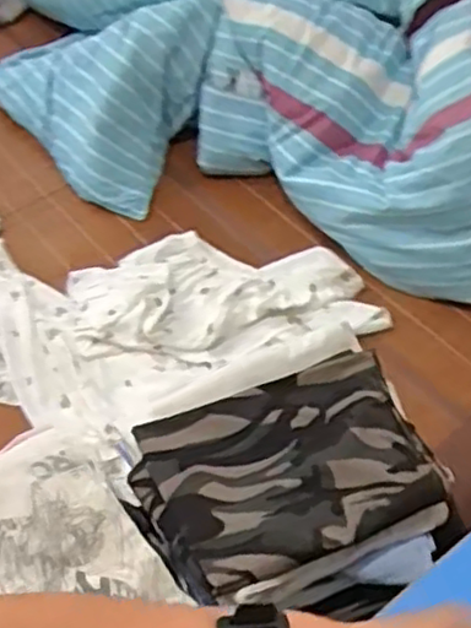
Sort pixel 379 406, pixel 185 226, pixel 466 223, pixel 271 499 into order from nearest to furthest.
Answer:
1. pixel 271 499
2. pixel 379 406
3. pixel 466 223
4. pixel 185 226

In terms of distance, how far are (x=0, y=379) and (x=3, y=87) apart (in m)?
0.749

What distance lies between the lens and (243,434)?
76.5cm

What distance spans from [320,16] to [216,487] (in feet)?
2.941

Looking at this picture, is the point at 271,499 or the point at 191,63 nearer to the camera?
the point at 271,499

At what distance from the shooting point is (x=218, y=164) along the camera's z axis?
1.459 metres

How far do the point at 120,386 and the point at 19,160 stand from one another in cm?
61.2

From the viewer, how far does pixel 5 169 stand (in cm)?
149.8

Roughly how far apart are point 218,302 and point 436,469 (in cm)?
58.2

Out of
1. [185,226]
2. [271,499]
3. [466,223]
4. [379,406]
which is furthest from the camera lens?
[185,226]

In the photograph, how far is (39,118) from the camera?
1499 millimetres

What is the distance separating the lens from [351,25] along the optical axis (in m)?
1.301

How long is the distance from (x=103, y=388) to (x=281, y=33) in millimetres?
648

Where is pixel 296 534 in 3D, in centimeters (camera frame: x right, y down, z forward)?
(5.4, 19.3, 69.1)

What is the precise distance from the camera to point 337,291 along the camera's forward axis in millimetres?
1248

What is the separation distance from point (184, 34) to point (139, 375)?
648 millimetres

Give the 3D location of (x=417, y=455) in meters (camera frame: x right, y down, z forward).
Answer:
(0.178, 0.138, 0.764)

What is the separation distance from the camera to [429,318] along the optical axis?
122.8cm

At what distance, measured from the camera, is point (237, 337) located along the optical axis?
122.0 cm

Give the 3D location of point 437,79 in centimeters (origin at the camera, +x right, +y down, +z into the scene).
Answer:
(31.1, -36.2, 119.3)

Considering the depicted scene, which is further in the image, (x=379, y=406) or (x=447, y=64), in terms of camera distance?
(x=447, y=64)

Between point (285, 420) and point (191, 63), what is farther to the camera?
point (191, 63)

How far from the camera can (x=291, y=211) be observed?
4.601 feet
